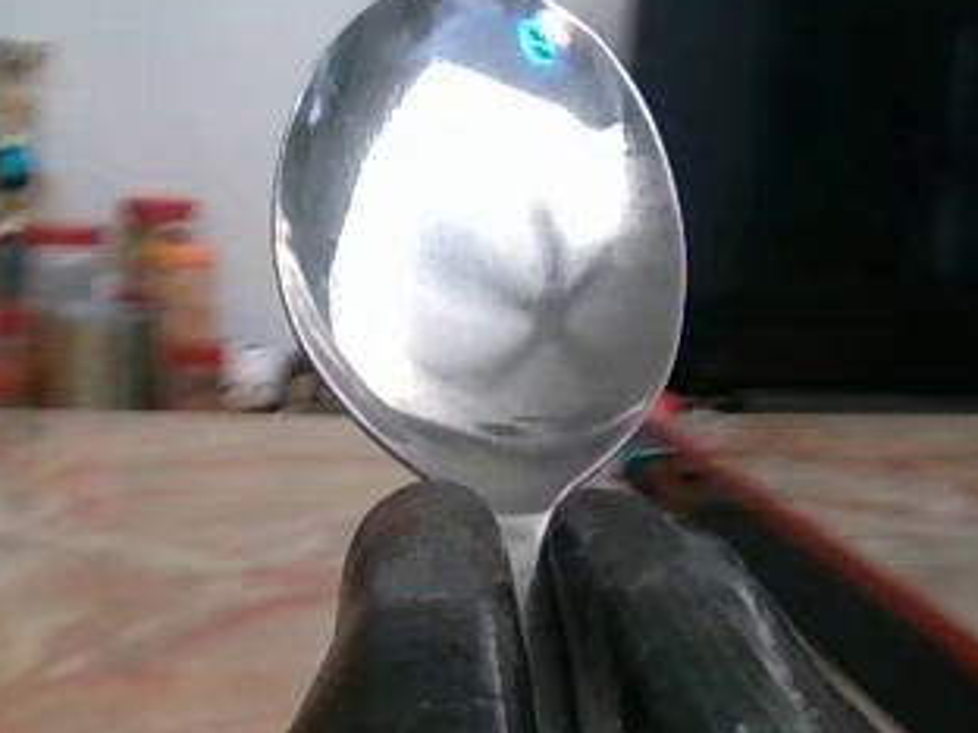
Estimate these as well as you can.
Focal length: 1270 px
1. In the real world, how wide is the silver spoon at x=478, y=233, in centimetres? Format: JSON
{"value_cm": 5}
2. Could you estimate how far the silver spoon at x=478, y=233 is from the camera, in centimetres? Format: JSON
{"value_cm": 12}
